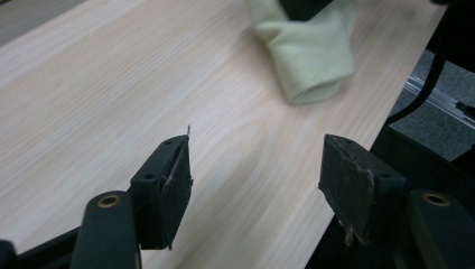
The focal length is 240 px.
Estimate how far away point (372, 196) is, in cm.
6.6
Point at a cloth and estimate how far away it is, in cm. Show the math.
Location: (307, 53)
Opposite edges: (300, 21), (300, 103)
Size in the image = 103 - 21 = 82 px
True size: about 5.1 cm
Distance = focal length * true size / size in the image = 240 * 5.1 / 82 = 14.9 cm
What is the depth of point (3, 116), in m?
0.13
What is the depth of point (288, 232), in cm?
12.6
